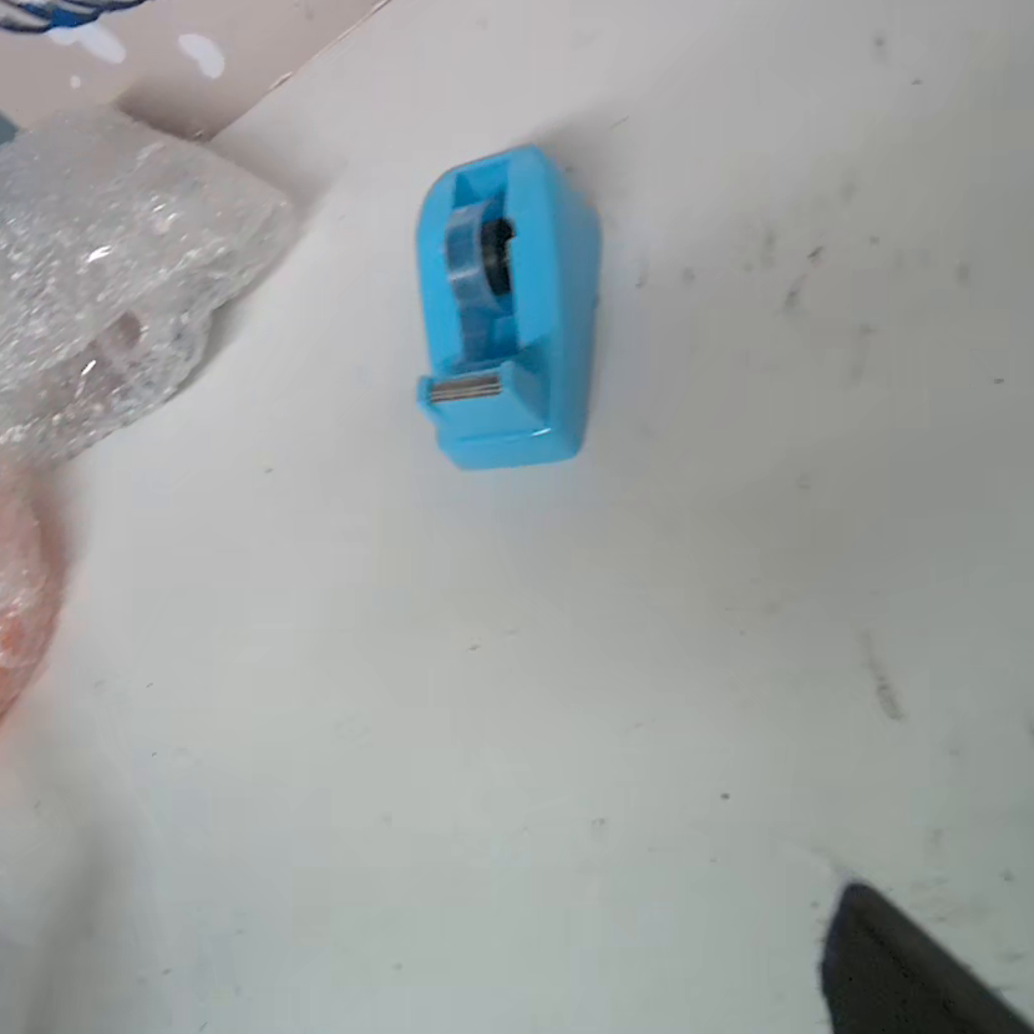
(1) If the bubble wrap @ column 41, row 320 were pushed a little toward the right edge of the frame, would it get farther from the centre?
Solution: no
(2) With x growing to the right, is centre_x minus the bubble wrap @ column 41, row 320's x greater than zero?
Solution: yes
